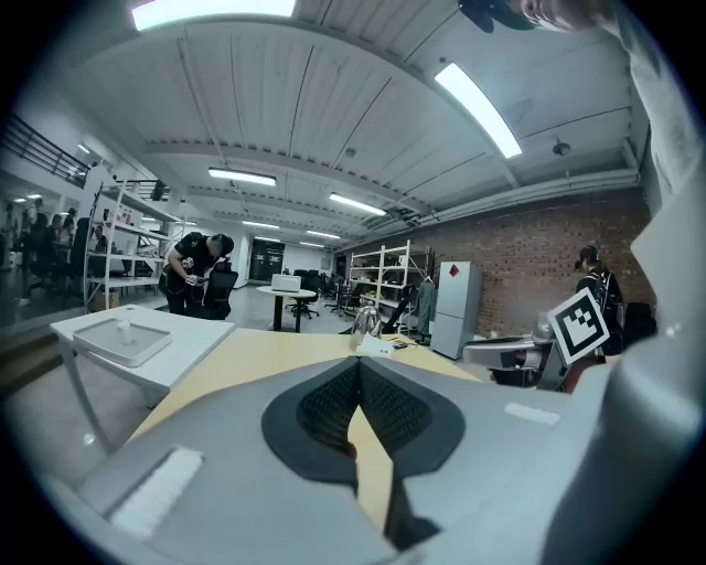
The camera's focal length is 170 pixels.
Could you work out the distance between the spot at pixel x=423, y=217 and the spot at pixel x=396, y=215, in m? 0.66 meters
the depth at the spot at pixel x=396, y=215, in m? 3.74 meters
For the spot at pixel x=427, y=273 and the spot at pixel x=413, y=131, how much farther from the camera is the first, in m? 1.88 meters
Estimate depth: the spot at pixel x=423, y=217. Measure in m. 3.32 meters
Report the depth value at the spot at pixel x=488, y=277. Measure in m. 2.35 meters
